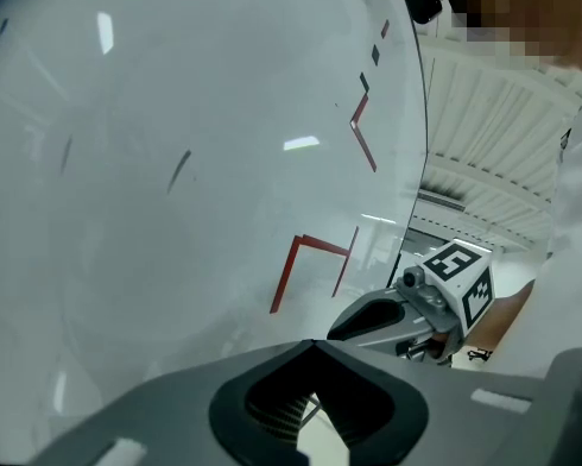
**Question:** How far are point (327, 115) and point (460, 205) from each other? Give it in cm.
**Answer:** 394.5 centimeters

**Question:** Give an estimate of the distance between point (410, 329) and point (208, 205). Give it in cm.
**Answer:** 20.0 centimeters

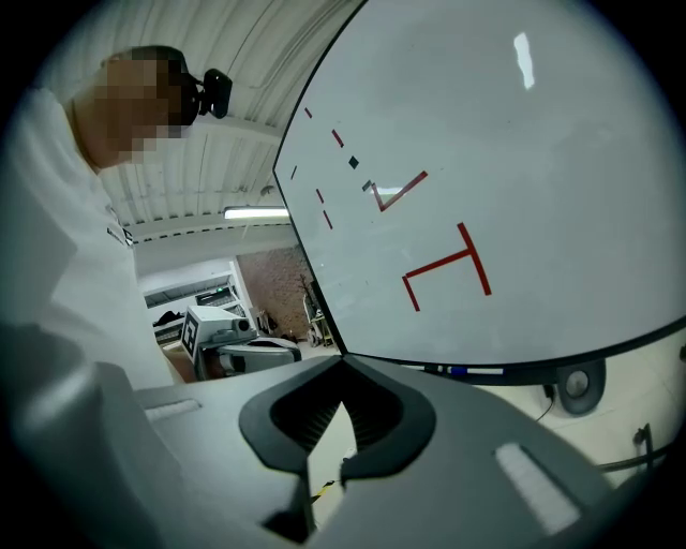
**Question:** How far are point (264, 175) and point (463, 177) from each other? Give it in cm.
**Answer:** 236.6 centimeters

**Question:** Give an estimate of the distance between point (467, 154) and point (488, 337). Give it in cm.
**Answer:** 29.5 centimeters

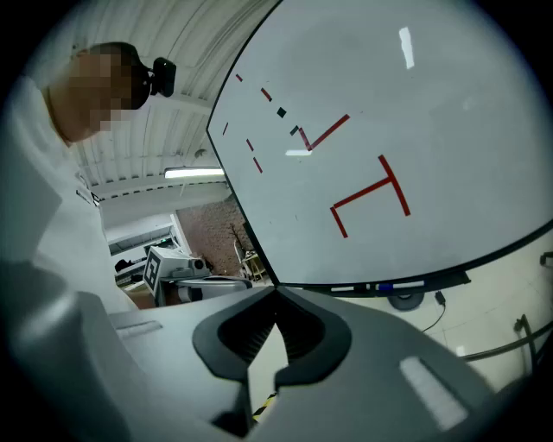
**Question:** How far are point (238, 225) and point (224, 283) from each other? Give it in cm.
**Answer:** 318.3 centimeters

**Question:** Give an estimate of the distance between point (179, 175) and point (260, 259). Give it in cm.
**Answer:** 191.2 centimeters

